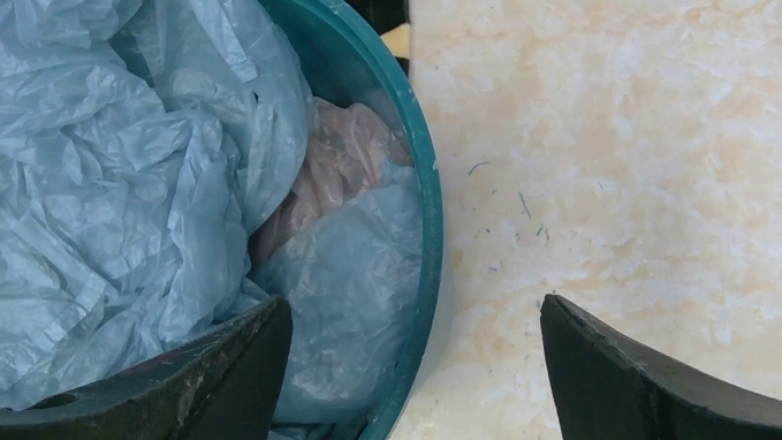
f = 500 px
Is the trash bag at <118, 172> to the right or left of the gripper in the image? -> left
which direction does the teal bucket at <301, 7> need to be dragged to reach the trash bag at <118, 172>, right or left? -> left
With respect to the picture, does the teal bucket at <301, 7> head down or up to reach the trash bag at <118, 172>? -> down
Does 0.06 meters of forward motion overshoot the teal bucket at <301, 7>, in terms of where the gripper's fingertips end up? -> no
